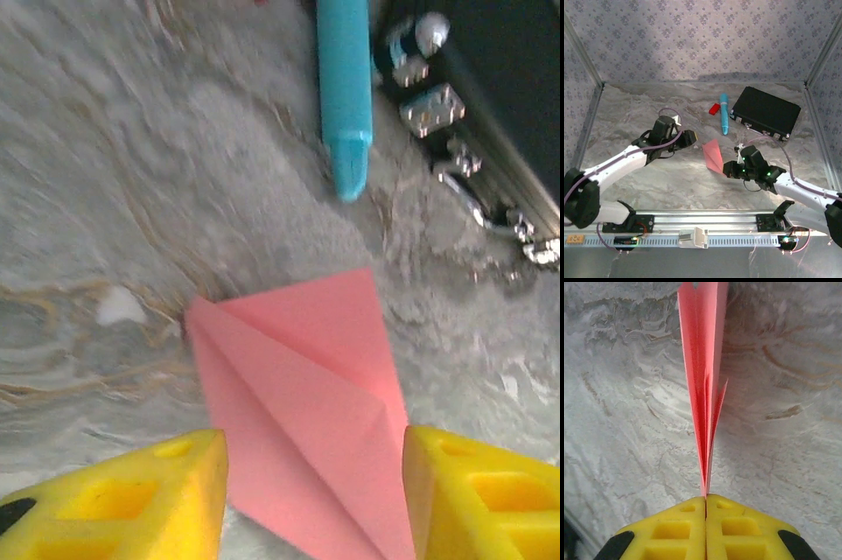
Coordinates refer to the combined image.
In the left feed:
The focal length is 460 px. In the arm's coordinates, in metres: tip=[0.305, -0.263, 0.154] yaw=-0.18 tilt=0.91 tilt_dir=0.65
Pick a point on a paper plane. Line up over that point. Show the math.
Paper plane: pixel (301, 397)
Going straight down, the gripper lands at: (100, 404)
Offset right in the picture ≈ 0.077 m
Offset up in the picture ≈ 0.003 m
Picture right, in the arm's axes = (cos(yaw), sin(yaw)) = (cos(-0.18), sin(-0.18)) = (0.984, -0.179)
Picture up, in the arm's axes = (-sin(yaw), cos(yaw)) = (0.179, 0.984)
Move = offset right × picture right + offset up × picture up = 0.077 × (0.984, -0.179) + 0.003 × (0.179, 0.984) = (0.076, -0.011) m
New position = tip + move = (0.305, -0.263) + (0.076, -0.011) = (0.381, -0.274) m
Length of the move = √(0.076² + (-0.011)²) = 0.077 m
Lined up already (within 0.02 m)? 0.077 ≥ 0.02, so no
